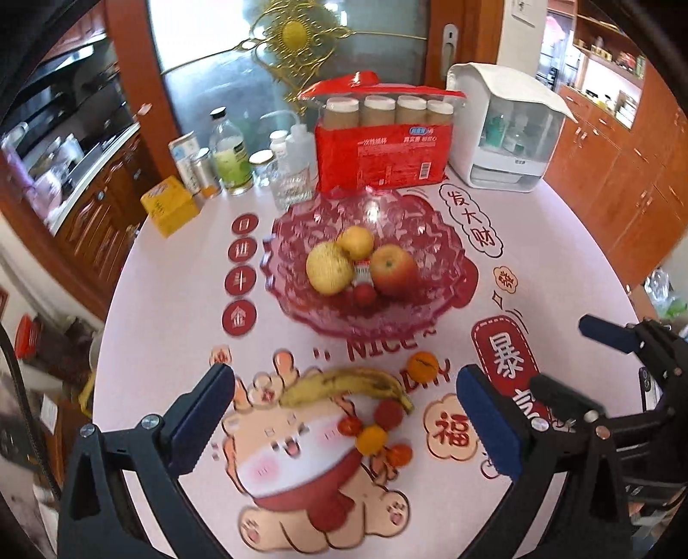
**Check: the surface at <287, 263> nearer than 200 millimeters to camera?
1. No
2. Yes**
1. No

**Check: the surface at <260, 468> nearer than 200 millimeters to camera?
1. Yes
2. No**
2. No

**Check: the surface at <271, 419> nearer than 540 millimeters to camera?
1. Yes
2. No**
1. Yes

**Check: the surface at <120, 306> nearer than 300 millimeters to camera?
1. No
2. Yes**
1. No

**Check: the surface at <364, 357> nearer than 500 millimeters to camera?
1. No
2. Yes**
2. Yes

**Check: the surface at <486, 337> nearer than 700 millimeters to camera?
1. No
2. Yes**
2. Yes

